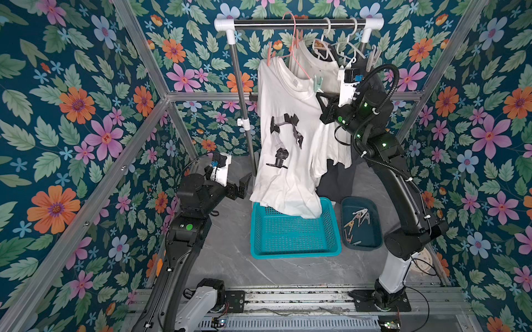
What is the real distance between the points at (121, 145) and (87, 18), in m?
0.37
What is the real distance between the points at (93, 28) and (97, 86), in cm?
17.3
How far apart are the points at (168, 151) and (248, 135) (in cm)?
45.4
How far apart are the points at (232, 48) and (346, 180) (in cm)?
70.4
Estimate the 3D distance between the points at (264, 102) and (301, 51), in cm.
23.8
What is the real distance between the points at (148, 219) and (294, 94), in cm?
78.2
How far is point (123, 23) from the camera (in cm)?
71.5
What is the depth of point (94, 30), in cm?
61.5
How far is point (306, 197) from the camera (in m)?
0.92
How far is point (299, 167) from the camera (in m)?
0.88
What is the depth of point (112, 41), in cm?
67.5
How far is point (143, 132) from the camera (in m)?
0.78
